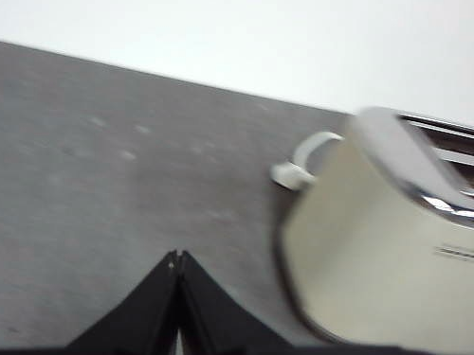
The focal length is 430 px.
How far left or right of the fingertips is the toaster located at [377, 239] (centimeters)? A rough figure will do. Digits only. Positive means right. 15
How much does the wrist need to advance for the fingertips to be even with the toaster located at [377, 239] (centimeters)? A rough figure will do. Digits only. 17
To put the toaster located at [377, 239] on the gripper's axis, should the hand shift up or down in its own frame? down
